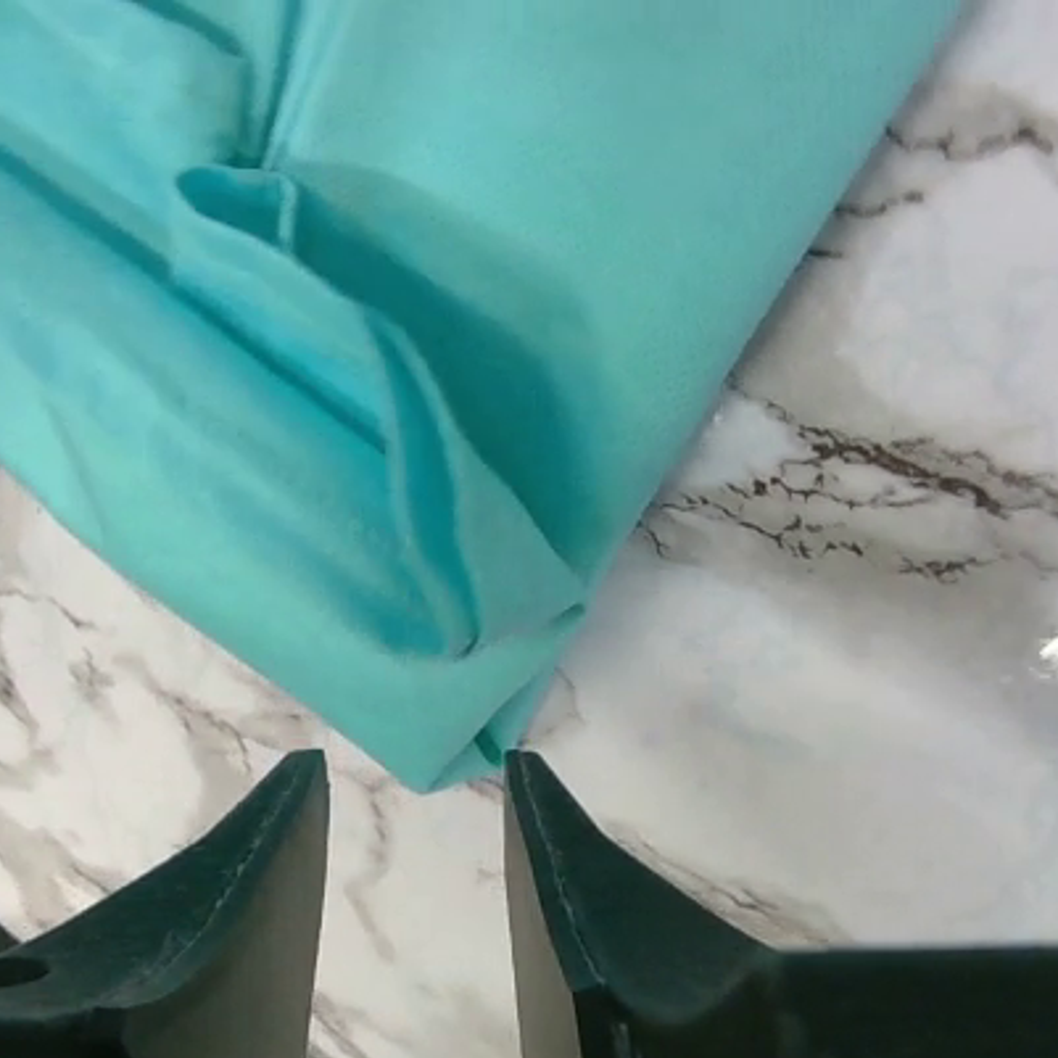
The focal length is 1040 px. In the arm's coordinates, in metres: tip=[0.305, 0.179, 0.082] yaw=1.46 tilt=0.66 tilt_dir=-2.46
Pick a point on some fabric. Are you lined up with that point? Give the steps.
Fabric: at (346, 304)
Going straight down, the gripper lands at: (538, 660)
Gap right in the image ≈ -0.033 m
Gap up in the image ≈ 0.059 m
Image right, in the arm's axes = (cos(yaw), sin(yaw)) = (cos(1.46), sin(1.46)) = (0.111, 0.994)
Image up, in the arm's axes = (-sin(yaw), cos(yaw)) = (-0.994, 0.111)
Move = gap right × image right + gap up × image up = -0.033 × (0.111, 0.994) + 0.059 × (-0.994, 0.111) = (-0.062, -0.026) m
New position = tip + move = (0.305, 0.179) + (-0.062, -0.026) = (0.243, 0.153) m
Length of the move = √((-0.062)² + (-0.026)²) = 0.067 m
Lined up (within 0.02 m)? 0.067 ≥ 0.02, so no
